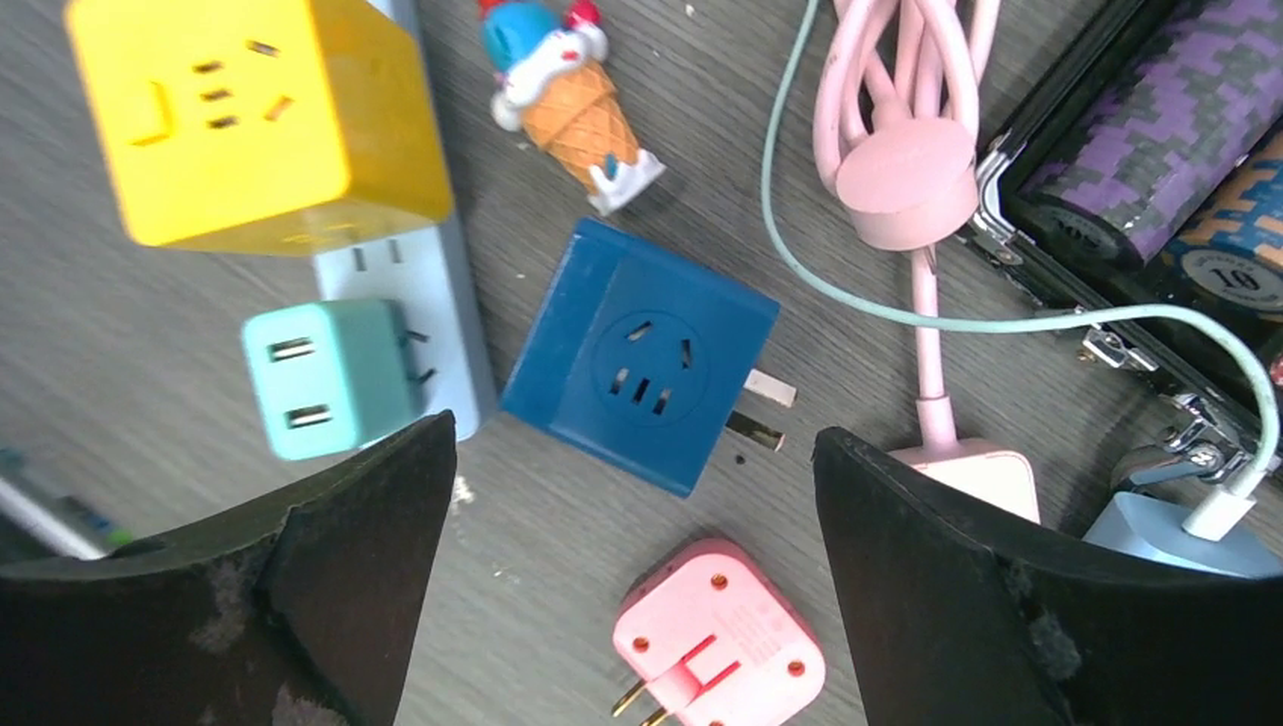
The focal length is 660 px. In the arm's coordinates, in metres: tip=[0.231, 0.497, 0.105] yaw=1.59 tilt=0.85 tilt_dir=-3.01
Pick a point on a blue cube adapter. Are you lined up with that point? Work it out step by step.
Blue cube adapter: at (643, 369)
Where the gripper would land if lowered straight down: (645, 424)
Error right in the picture: about -0.001 m
Error up in the picture: about 0.015 m
Picture right, in the arm's axes = (cos(yaw), sin(yaw)) = (cos(1.59), sin(1.59)) = (-0.019, 1.000)
Picture up, in the arm's axes = (-sin(yaw), cos(yaw)) = (-1.000, -0.019)
Move = error right * picture right + error up * picture up = -0.001 * (-0.019, 1.000) + 0.015 * (-1.000, -0.019) = (-0.015, -0.001) m
New position = tip + move = (0.231, 0.497) + (-0.015, -0.001) = (0.216, 0.496) m
Distance to move = sqrt((-0.015)^2 + (-0.001)^2) = 0.015 m
Lined up (within 0.02 m)? 0.015 < 0.02, so yes
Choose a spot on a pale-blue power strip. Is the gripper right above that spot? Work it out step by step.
Pale-blue power strip: at (431, 304)
Where the gripper would land if lowered straight down: (645, 424)
Error right in the picture: about -0.072 m
Error up in the picture: about 0.033 m
Picture right, in the arm's axes = (cos(yaw), sin(yaw)) = (cos(1.59), sin(1.59)) = (-0.019, 1.000)
Picture up, in the arm's axes = (-sin(yaw), cos(yaw)) = (-1.000, -0.019)
Move = error right * picture right + error up * picture up = -0.072 * (-0.019, 1.000) + 0.033 * (-1.000, -0.019) = (-0.032, -0.073) m
New position = tip + move = (0.231, 0.497) + (-0.032, -0.073) = (0.199, 0.424) m
Distance to move = sqrt((-0.032)^2 + (-0.073)^2) = 0.080 m
Lined up (within 0.02 m)? 0.080 >= 0.02, so no
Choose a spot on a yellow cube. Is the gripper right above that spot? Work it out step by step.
Yellow cube: at (251, 115)
Where the gripper would land if lowered straight down: (645, 424)
Error right in the picture: about -0.087 m
Error up in the picture: about 0.074 m
Picture right, in the arm's axes = (cos(yaw), sin(yaw)) = (cos(1.59), sin(1.59)) = (-0.019, 1.000)
Picture up, in the arm's axes = (-sin(yaw), cos(yaw)) = (-1.000, -0.019)
Move = error right * picture right + error up * picture up = -0.087 * (-0.019, 1.000) + 0.074 * (-1.000, -0.019) = (-0.072, -0.088) m
New position = tip + move = (0.231, 0.497) + (-0.072, -0.088) = (0.159, 0.409) m
Distance to move = sqrt((-0.072)^2 + (-0.088)^2) = 0.114 m
Lined up (within 0.02 m)? 0.114 >= 0.02, so no
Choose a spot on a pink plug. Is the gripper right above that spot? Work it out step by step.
Pink plug: at (719, 637)
Where the gripper would land if lowered straight down: (645, 424)
Error right in the picture: about 0.020 m
Error up in the picture: about -0.078 m
Picture right, in the arm's axes = (cos(yaw), sin(yaw)) = (cos(1.59), sin(1.59)) = (-0.019, 1.000)
Picture up, in the arm's axes = (-sin(yaw), cos(yaw)) = (-1.000, -0.019)
Move = error right * picture right + error up * picture up = 0.020 * (-0.019, 1.000) + (-0.078) * (-1.000, -0.019) = (0.078, 0.021) m
New position = tip + move = (0.231, 0.497) + (0.078, 0.021) = (0.309, 0.518) m
Distance to move = sqrt(0.078^2 + 0.021^2) = 0.081 m
Lined up (within 0.02 m)? 0.081 >= 0.02, so no
